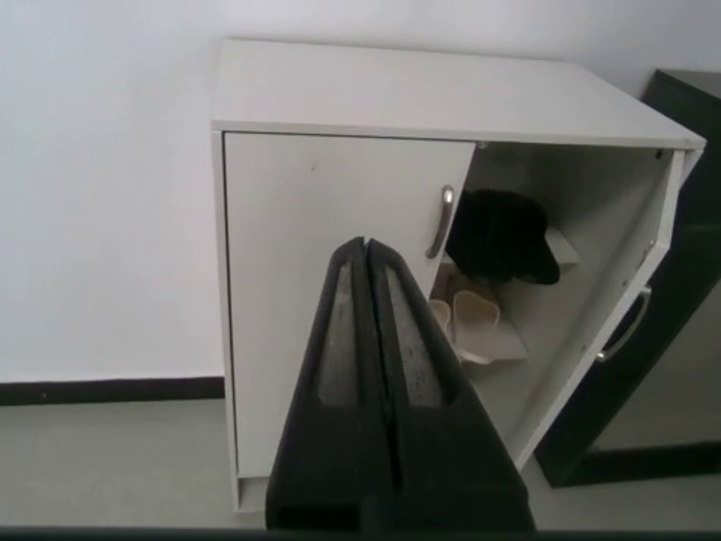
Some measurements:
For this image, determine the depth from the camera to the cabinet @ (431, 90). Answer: 42.0 centimetres
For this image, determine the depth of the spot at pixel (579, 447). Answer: 72.5 centimetres
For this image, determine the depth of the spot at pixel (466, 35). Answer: 53.5 centimetres
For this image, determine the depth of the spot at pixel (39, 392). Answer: 72.1 centimetres
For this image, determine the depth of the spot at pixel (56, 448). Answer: 69.9 centimetres
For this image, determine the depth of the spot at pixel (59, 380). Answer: 72.2 centimetres
